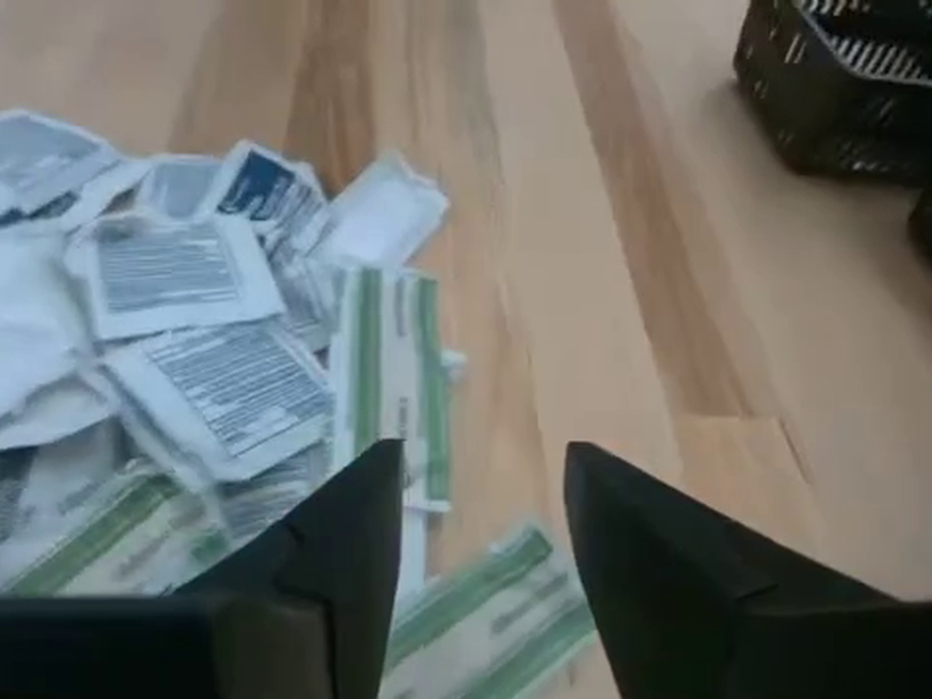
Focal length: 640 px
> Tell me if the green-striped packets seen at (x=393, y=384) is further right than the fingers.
no
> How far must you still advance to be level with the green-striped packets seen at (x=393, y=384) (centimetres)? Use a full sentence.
Measured along the approach axis, the fingertips are short of the green-striped packets seen at (x=393, y=384) by 7.6 cm.
